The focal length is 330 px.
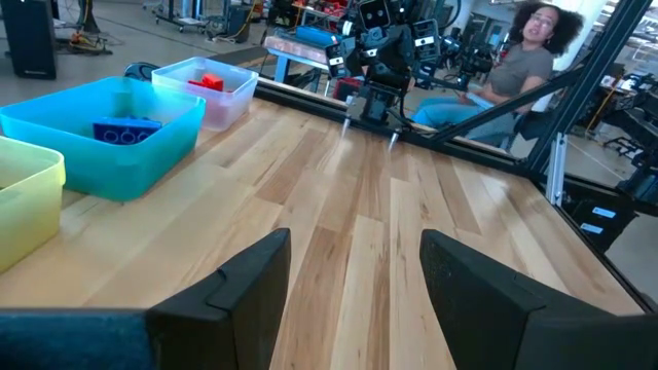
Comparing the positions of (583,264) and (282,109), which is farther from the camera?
(282,109)

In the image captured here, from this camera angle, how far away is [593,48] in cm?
60.3

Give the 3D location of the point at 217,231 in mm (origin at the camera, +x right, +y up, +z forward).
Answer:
(-112, -43, 326)

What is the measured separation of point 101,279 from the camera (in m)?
0.25

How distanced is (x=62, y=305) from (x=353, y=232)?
0.864 ft

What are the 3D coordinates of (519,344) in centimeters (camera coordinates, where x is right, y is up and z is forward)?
(3.6, -3.0, 6.3)

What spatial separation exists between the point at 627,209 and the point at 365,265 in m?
0.73

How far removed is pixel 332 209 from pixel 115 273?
23.7 cm

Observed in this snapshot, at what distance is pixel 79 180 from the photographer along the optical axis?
0.31 m

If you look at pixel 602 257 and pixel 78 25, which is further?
pixel 78 25

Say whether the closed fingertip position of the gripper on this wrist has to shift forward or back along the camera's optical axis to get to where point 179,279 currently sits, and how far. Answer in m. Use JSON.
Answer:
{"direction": "forward", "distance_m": 0.157}

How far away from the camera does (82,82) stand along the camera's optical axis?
276.8cm

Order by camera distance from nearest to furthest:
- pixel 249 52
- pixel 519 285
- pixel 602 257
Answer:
pixel 519 285
pixel 602 257
pixel 249 52

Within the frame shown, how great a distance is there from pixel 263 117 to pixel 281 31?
1.40 meters

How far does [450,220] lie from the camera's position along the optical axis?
47.2 cm

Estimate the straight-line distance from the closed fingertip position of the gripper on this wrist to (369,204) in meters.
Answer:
0.34

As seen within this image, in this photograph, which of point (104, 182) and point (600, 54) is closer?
point (104, 182)

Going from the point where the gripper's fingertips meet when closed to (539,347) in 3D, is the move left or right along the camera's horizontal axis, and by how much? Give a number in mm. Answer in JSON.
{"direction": "right", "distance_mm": 27}

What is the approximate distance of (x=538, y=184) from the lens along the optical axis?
0.71 metres

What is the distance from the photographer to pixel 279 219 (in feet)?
1.21

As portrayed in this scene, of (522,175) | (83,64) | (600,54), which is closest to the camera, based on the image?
(600,54)

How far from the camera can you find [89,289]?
238 millimetres

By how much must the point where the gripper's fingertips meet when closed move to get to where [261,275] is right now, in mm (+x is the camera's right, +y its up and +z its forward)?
(-25, 0, -37)

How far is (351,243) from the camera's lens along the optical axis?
14.42 inches

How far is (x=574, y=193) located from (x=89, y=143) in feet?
2.83

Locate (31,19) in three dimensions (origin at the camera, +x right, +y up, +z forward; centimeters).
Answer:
(-225.7, 127.4, 248.7)

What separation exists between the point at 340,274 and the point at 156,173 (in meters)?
0.23
